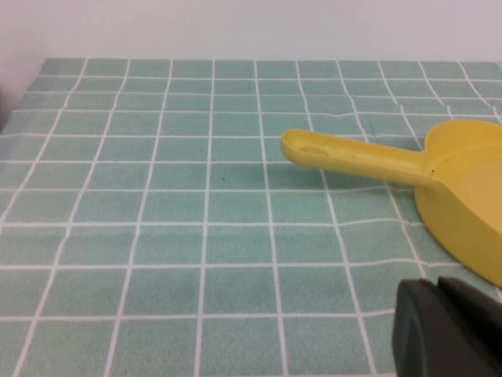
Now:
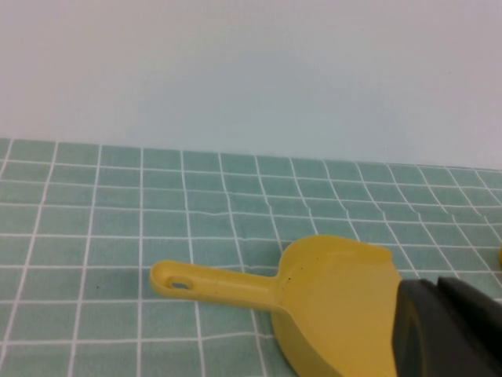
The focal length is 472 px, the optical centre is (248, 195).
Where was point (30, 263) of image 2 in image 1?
[156, 159]
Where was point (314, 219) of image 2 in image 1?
[454, 116]
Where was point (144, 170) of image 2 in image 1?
[259, 79]
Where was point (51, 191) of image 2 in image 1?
[170, 100]
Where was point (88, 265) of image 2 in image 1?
[212, 161]
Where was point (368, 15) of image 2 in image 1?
out of view
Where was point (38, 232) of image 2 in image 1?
[161, 133]
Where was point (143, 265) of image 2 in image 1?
[267, 161]
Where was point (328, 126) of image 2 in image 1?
[464, 17]
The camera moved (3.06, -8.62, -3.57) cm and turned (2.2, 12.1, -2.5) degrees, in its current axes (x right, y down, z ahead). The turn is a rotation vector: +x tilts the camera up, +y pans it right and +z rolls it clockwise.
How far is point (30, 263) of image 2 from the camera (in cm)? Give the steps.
Same point in image 1: (156, 159)
Lens distortion: small
With the camera's turn undone = (156, 159) rotated by (-2.2, -12.1, 2.5) degrees = (48, 169)
Shift in y = 169 - 263 = -94 px
Pixels from centre = 169 - 195 = -26 px
Depth = (focal length * move down - pixels from centre * move ahead) / shift = (472 * (-8.62) - (-26) * (-3.57)) / (-94) = (-4068.64 - 92.82) / (-94) = -4161.46 / (-94) = 44.3 cm
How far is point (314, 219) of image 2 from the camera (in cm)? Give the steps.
Same point in image 1: (454, 116)
Lens distortion: small
With the camera's turn undone = (454, 116) rotated by (-2.2, -12.1, 2.5) degrees = (346, 145)
Shift in y = 145 - 219 = -74 px
Pixels from centre = 145 - 195 = -50 px
Depth = (focal length * move down - pixels from centre * move ahead) / shift = (472 * (-8.62) - (-50) * (-3.57)) / (-74) = (-4068.64 - 178.5) / (-74) = -4247.14 / (-74) = 57.4 cm
